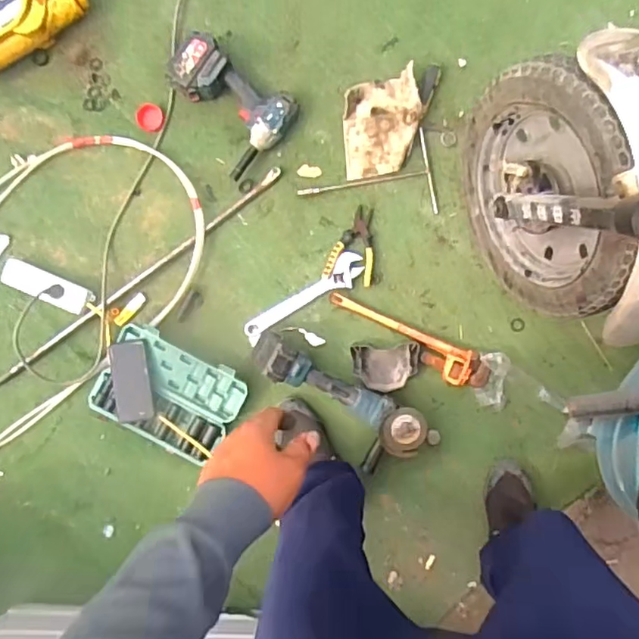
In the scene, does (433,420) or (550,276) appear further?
(433,420)

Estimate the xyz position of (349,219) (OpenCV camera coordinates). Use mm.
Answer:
(65, -217, 1273)

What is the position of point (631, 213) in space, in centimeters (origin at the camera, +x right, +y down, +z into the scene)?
(40.0, -13.5, 75.5)

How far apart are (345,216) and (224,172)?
0.284m

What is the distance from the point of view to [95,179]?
1.317 m

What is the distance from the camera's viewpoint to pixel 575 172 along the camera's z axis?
1.037m

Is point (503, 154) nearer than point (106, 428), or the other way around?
point (503, 154)

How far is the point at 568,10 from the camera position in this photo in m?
1.267

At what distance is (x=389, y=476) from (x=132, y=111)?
3.226 feet

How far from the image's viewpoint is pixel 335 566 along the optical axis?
2.242 feet

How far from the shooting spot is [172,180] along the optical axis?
128.9 centimetres

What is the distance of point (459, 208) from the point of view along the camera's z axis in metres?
1.280

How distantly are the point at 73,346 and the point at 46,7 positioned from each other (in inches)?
28.37

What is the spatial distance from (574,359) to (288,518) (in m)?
0.797

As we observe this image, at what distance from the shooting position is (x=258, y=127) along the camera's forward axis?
4.068 feet

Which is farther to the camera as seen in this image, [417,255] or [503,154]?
[417,255]

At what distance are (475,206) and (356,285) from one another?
0.296m

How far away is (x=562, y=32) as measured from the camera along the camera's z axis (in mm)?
1272

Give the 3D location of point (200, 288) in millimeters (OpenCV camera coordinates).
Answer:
(-262, -67, 1293)

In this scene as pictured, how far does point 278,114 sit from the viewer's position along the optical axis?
1232mm

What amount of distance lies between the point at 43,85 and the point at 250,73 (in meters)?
0.476
